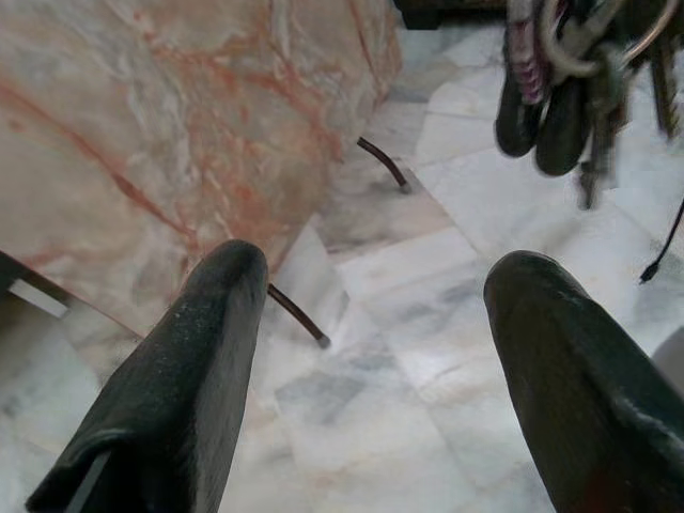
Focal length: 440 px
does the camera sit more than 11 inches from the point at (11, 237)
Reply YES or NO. YES
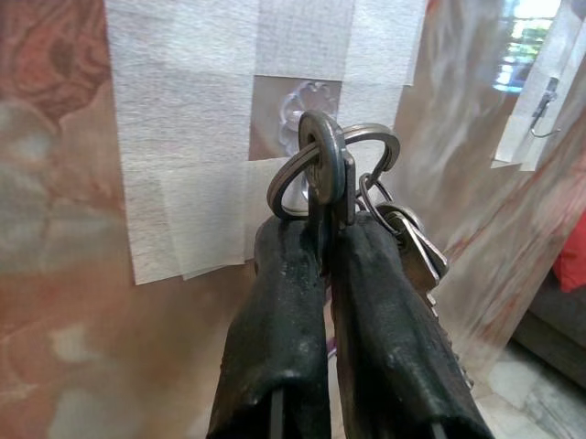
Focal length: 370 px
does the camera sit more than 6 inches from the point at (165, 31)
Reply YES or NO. NO
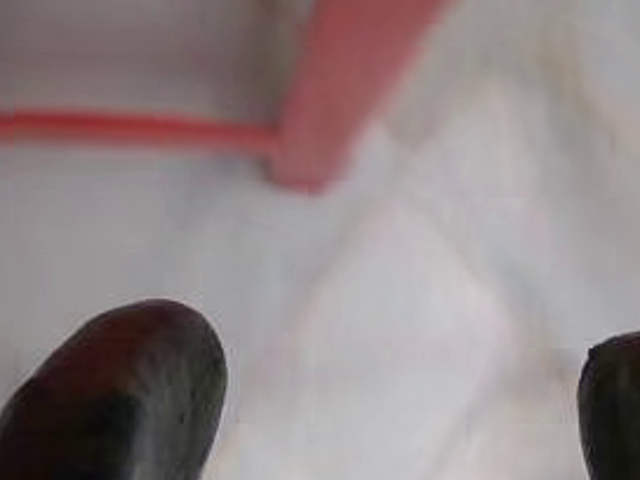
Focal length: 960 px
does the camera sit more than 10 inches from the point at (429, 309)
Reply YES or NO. YES
